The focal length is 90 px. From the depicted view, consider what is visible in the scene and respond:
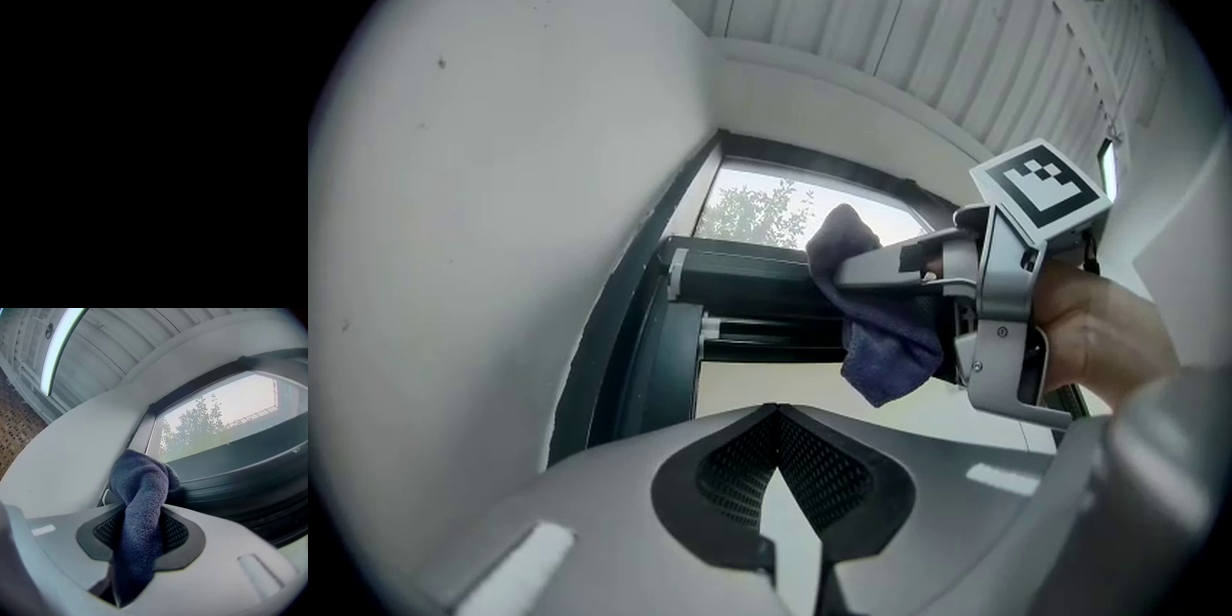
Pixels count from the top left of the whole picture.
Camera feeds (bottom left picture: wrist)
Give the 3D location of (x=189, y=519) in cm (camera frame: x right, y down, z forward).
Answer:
(3.1, 4.9, 6.9)

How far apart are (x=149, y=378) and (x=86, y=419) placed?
649 millimetres

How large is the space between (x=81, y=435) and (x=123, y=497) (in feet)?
0.967

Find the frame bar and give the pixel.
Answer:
(250, 470)

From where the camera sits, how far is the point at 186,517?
2.86 inches

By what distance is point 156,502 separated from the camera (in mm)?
83

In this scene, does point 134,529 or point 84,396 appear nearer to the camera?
point 134,529

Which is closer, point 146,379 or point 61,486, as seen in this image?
point 61,486

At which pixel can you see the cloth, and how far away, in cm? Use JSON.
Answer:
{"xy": [141, 506], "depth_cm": 7.9}

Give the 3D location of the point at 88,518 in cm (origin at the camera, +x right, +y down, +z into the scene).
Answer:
(-5.1, 4.7, 5.5)

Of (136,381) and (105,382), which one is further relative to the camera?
(105,382)

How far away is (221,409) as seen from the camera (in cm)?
44.3

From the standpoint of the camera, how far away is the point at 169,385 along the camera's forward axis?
61.6 centimetres

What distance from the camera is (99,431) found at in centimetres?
31.4

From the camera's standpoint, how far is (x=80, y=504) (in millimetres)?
198

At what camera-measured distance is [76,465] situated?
0.709ft

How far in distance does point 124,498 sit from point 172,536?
6.3 centimetres

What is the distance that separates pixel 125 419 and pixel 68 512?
49.0 centimetres

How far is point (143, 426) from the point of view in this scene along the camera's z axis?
0.521 metres
